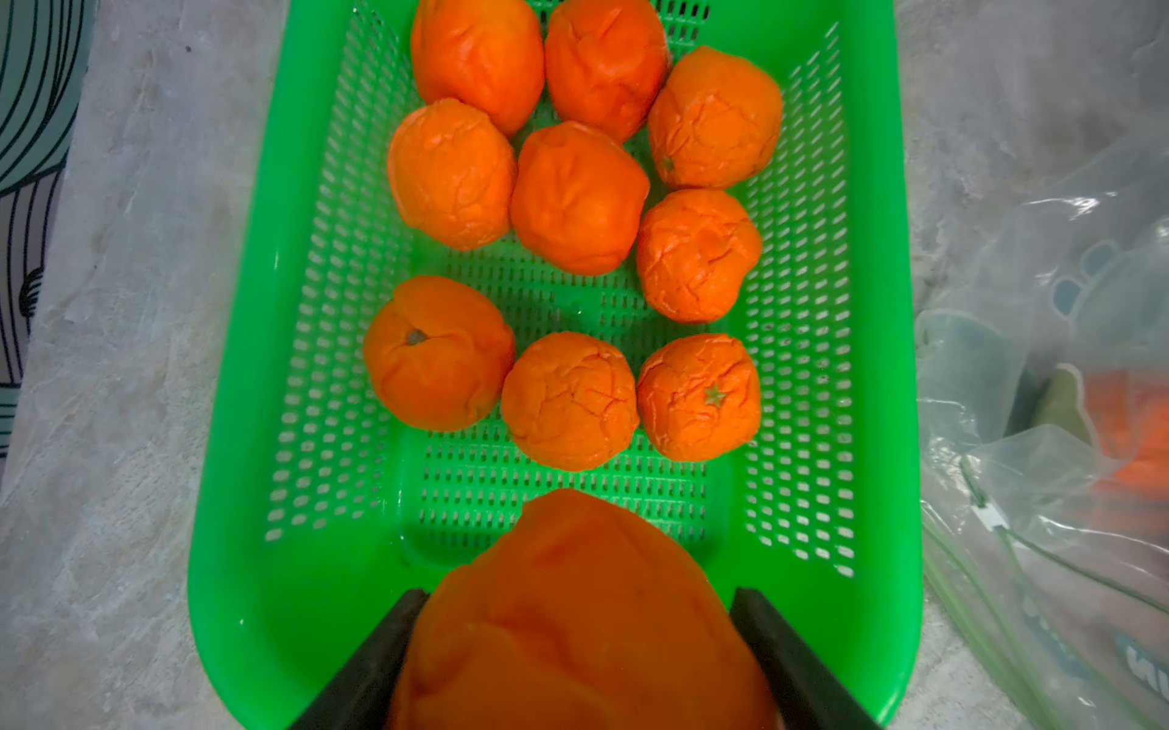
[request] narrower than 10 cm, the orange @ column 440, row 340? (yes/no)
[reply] Yes
